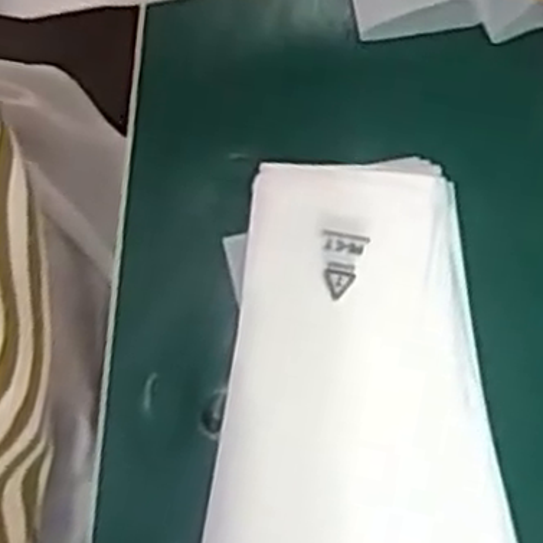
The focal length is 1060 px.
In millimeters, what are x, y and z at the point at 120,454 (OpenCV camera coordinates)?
(-57, 69, 409)

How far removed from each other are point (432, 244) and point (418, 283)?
1.6 cm

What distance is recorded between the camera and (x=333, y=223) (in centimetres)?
41.4

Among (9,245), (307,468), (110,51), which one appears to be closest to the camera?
(9,245)

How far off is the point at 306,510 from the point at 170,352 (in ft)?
0.260

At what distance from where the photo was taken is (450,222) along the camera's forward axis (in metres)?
0.415

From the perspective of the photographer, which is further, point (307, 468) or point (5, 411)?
point (307, 468)

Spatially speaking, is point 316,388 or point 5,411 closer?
point 5,411

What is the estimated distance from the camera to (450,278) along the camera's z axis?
410 millimetres

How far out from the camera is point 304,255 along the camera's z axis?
41.4 cm

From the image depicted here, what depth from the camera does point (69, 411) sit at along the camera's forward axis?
426mm

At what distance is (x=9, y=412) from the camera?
30.2 cm

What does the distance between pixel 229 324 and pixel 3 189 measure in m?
0.144

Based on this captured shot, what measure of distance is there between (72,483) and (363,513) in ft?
0.387

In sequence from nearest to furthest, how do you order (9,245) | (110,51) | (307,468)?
(9,245) < (307,468) < (110,51)

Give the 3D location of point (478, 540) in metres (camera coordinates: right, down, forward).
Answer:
(0.076, 0.099, 0.396)

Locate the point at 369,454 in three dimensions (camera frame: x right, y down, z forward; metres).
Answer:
(0.037, 0.068, 0.403)

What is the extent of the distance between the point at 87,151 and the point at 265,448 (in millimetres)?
181

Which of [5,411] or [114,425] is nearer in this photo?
[5,411]

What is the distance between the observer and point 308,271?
413 millimetres

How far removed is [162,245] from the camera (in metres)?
0.427

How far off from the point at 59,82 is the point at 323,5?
0.493 ft

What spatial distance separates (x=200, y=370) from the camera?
1.362 feet
